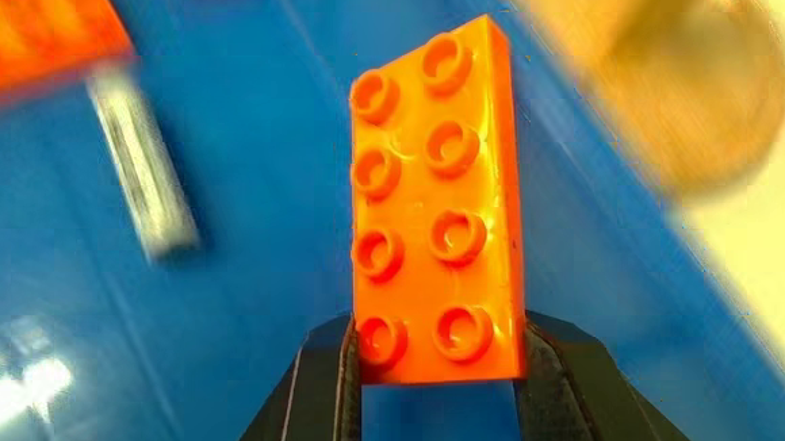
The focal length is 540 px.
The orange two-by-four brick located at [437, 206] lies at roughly 9 cm from the camera.
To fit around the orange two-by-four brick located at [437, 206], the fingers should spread 3 cm.
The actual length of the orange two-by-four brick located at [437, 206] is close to 6 cm.
